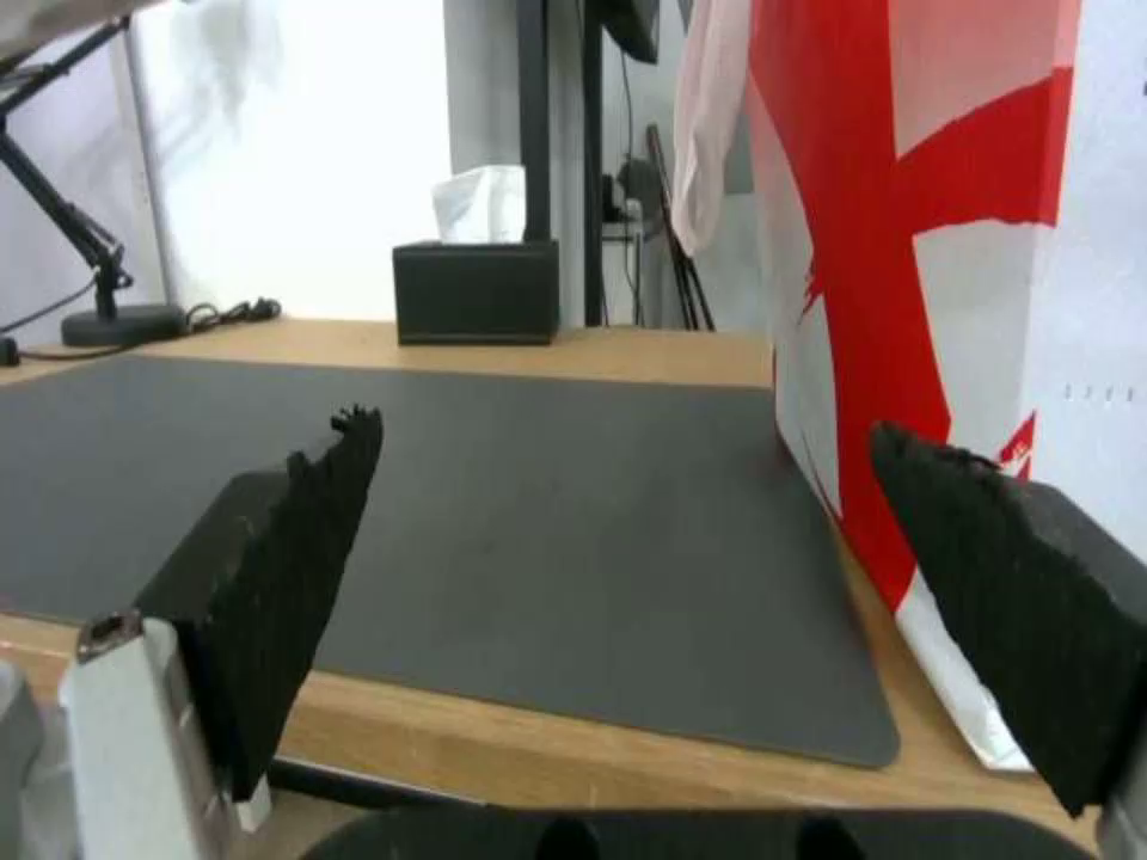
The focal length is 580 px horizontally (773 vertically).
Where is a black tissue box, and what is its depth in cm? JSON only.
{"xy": [460, 294], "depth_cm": 73.7}
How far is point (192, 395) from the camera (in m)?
0.58
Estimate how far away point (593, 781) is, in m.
0.21
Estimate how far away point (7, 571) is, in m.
0.32
